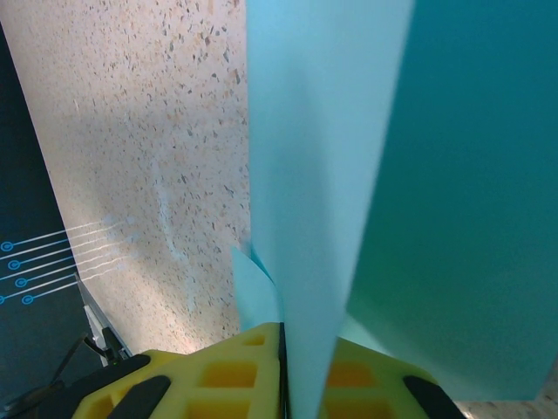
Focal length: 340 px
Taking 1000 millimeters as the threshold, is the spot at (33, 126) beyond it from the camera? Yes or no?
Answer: no
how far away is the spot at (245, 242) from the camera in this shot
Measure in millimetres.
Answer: 139 millimeters
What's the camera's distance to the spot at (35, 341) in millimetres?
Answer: 653 millimeters
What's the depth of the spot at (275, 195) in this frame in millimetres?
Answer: 109 millimeters
